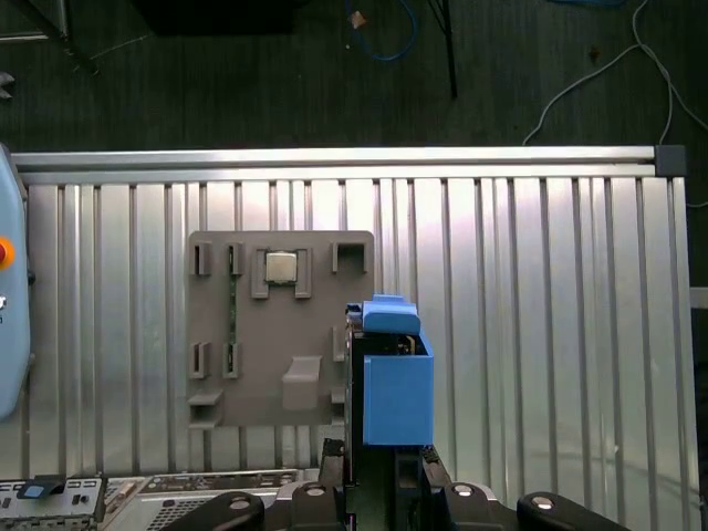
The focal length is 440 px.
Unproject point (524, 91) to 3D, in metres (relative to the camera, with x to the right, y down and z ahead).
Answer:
(0.541, -0.568, 1.377)

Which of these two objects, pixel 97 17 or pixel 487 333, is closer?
pixel 487 333

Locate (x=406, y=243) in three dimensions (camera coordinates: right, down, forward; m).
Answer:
(0.060, -0.031, 0.506)

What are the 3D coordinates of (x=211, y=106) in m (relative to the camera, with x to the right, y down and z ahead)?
(-0.430, -0.494, 1.313)

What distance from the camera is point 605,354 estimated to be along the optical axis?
1.683ft

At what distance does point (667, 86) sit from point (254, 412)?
1644 mm

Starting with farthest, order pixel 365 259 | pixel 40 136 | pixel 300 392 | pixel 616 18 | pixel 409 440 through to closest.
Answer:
pixel 616 18 > pixel 40 136 > pixel 365 259 > pixel 300 392 > pixel 409 440

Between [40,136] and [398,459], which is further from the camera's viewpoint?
[40,136]

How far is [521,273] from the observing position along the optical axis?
20.13 inches

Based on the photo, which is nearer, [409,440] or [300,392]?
[409,440]

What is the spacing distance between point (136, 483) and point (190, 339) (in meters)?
0.157

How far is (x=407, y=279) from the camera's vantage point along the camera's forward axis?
1.656 feet

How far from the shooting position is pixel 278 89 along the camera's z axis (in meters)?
1.326

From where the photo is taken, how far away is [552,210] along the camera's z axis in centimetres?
51.6

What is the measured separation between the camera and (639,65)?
140.7cm

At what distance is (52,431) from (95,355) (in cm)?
9.6

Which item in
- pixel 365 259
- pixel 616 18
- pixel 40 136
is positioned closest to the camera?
pixel 365 259

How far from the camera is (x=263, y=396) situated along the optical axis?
48.4 centimetres

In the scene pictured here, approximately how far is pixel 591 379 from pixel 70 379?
0.596 m

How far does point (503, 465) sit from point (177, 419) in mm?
375

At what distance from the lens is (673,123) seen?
1.404 metres

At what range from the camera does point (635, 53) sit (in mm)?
1408

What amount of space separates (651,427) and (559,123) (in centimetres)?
112.5
